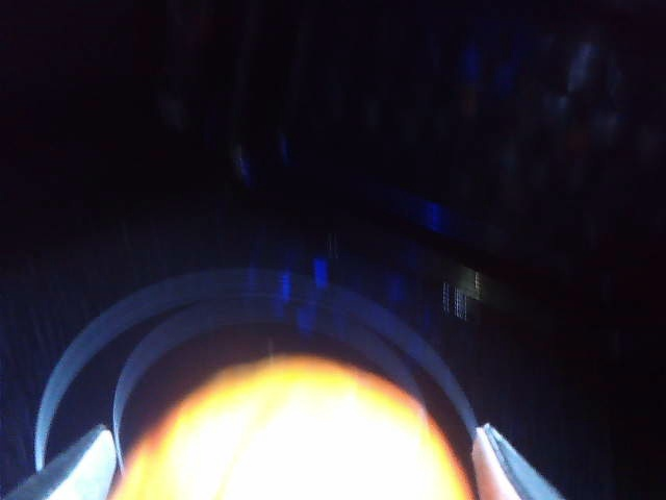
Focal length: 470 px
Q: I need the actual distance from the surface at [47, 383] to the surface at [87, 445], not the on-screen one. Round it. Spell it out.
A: nine centimetres
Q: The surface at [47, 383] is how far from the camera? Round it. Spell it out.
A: sixteen centimetres
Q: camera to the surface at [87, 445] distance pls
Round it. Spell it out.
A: nine centimetres
